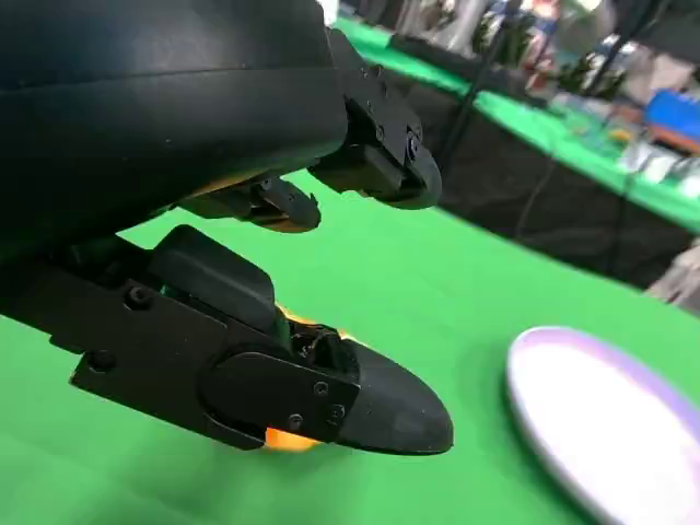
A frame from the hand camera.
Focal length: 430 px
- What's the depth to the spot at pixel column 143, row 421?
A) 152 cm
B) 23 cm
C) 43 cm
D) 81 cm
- B
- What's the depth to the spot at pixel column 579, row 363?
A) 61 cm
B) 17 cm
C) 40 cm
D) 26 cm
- C
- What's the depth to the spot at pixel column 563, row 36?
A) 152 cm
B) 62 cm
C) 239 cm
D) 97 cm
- A
